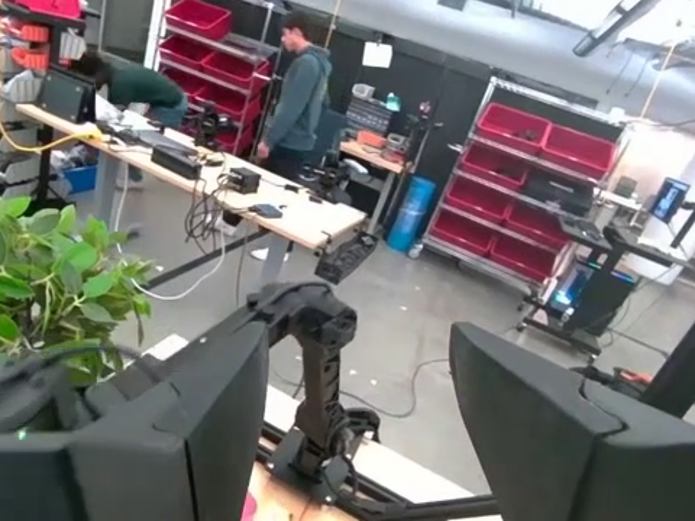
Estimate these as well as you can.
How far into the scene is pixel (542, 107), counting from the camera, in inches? 192.2
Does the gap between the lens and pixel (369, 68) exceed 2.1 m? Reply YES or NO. YES.
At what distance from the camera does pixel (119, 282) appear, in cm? 44.4
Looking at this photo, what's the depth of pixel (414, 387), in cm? 296.2
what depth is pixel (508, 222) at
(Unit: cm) 506.0
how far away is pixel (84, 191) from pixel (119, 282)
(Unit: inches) 135.2
